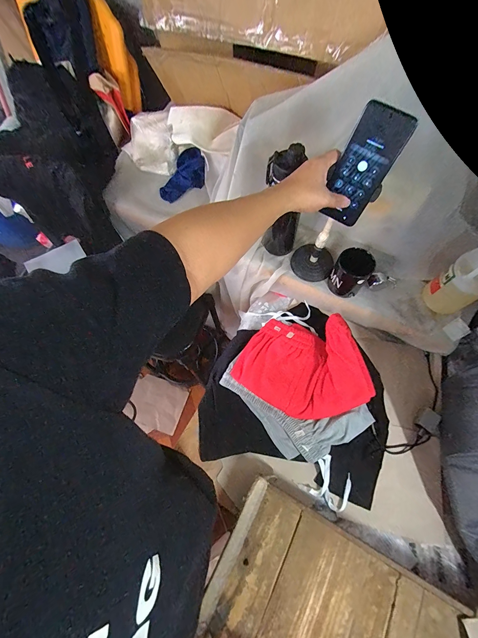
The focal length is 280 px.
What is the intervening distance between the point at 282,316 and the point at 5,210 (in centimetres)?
134.9

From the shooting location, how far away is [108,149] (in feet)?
3.441

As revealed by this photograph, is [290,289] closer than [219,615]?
No

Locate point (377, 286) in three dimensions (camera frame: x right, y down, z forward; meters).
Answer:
(0.344, -0.080, 0.698)

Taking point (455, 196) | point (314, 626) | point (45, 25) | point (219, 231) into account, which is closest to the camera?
point (219, 231)

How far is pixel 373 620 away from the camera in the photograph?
0.473 m

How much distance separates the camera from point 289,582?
0.500 m

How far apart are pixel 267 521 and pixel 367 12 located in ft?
3.273

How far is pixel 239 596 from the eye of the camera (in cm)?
49.1

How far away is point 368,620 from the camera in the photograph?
1.553ft

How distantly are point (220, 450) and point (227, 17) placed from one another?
97.4 cm

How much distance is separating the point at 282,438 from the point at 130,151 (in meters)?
1.010

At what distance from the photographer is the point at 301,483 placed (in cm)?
62.9

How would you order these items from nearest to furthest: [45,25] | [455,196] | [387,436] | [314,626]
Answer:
1. [314,626]
2. [455,196]
3. [387,436]
4. [45,25]

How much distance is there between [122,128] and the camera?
112.6 cm

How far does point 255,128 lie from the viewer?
0.589 meters

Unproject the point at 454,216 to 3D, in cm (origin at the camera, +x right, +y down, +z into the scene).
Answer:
(44.4, -21.0, 57.5)

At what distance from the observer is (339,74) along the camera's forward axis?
0.514m

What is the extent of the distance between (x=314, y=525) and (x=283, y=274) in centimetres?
55.2

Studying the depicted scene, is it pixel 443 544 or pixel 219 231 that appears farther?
pixel 443 544

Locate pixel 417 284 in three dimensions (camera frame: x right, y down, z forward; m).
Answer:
(0.444, -0.086, 0.695)

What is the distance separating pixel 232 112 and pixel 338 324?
683mm
